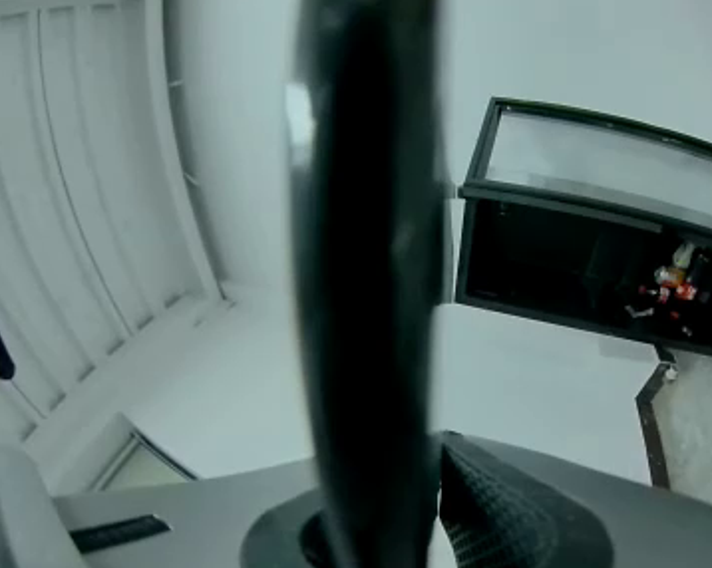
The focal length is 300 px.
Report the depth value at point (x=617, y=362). I'd estimate 0.993 m.
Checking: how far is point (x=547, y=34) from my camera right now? Around 0.634 m.
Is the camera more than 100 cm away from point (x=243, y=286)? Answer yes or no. yes
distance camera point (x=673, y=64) I'd say 0.455 m.
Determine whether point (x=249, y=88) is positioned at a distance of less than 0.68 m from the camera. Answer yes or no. no
